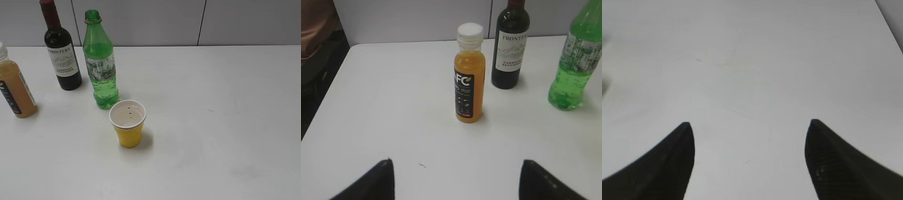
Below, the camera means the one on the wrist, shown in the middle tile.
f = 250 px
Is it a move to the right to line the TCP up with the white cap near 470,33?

Yes.

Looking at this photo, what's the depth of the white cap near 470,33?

~34.8 cm.

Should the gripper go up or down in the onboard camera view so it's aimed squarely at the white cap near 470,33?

Up.

